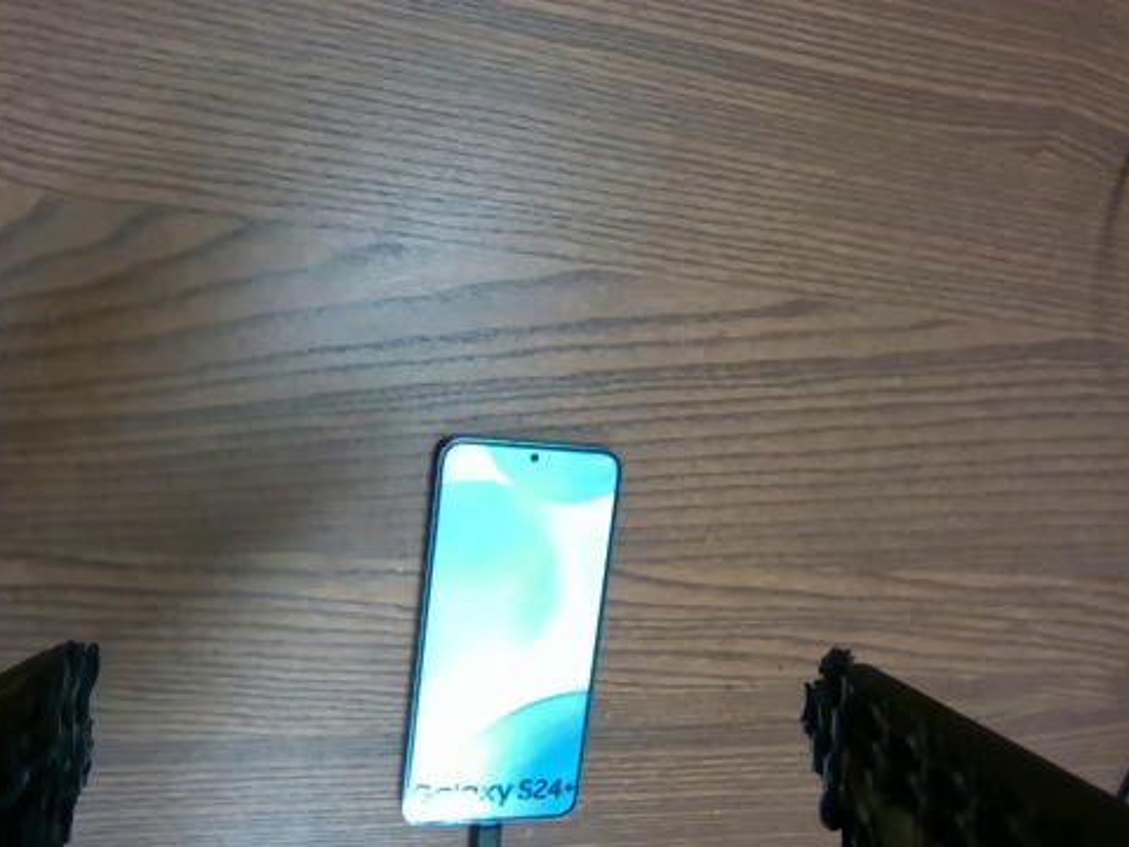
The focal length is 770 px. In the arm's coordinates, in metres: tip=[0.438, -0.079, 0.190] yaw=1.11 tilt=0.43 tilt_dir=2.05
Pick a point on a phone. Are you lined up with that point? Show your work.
Phone: at (523, 495)
Spot straight below the gripper: (316, 459)
Error right in the picture ≈ 0.079 m
Error up in the picture ≈ -0.015 m
Picture right, in the arm's axes = (cos(yaw), sin(yaw)) = (cos(1.11), sin(1.11)) = (0.445, 0.896)
Picture up, in the arm's axes = (-sin(yaw), cos(yaw)) = (-0.896, 0.445)
Move = error right · picture right + error up · picture up = 0.079 · (0.445, 0.896) + (-0.015) · (-0.896, 0.445) = (0.049, 0.064) m
Target = tip + move = (0.438, -0.079) + (0.049, 0.064) = (0.487, -0.015) m
Length of the move = √(0.049² + 0.064²) = 0.081 m
Lined up (within 0.02 m)? 0.081 ≥ 0.02, so no
